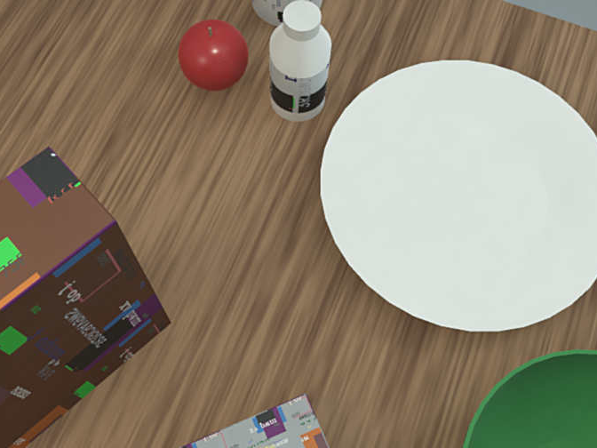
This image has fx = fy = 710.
[INFO] camera depth of the spot at pixel 467,272: 607 millimeters
[INFO] 3D distance between the spot at pixel 180,440 and the bottle at 299,62: 315 millimeters
[INFO] camera-to-plate at 469,196 distance: 634 millimeters
[INFO] the spot at pixel 153,328 depth value: 562 millimeters
[INFO] deeper of the spot at pixel 69,372 and the bottle at 299,62: The bottle at 299,62
[INFO] the spot at pixel 75,388-the spot at pixel 409,233 closer to camera: The spot at pixel 75,388
